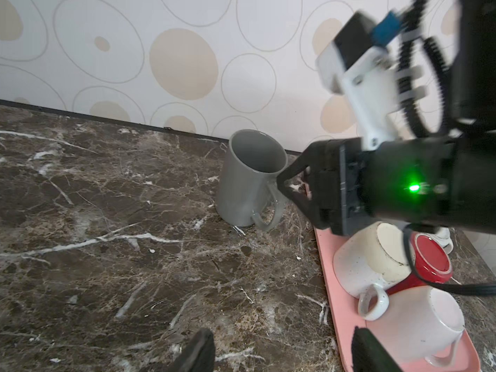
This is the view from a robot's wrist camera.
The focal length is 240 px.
Report the depth value at the white mug near x=419, y=325.
A) 17.6 centimeters
B) 11.0 centimeters
C) 28.3 centimeters
D) 6.8 centimeters
Answer:
C
Is the red cup near x=432, y=258 still farther away than 9 centimeters along the line the tool tip is pointing?
A) Yes
B) No
Answer:
A
Ignoring left-right and up-down, how far ahead of the fingers along the tool axis is the speckled mug near x=360, y=267?
A) 19.7 centimeters
B) 30.7 centimeters
Answer:
A
How far is it, along the gripper's heading, from the fingertips to the pink tray near x=332, y=287?
A) 12.6 centimeters
B) 21.2 centimeters
Answer:
B
For alignment with the white mug near x=419, y=325, is a rightward move of the end effector required?
A) No
B) Yes
Answer:
B
Quick one: is the red cup near x=432, y=258 leftward of the tool tip?
A) No
B) Yes
Answer:
A
left or right of the jaws: the pink tray near x=332, y=287
A) left
B) right
Answer:
B
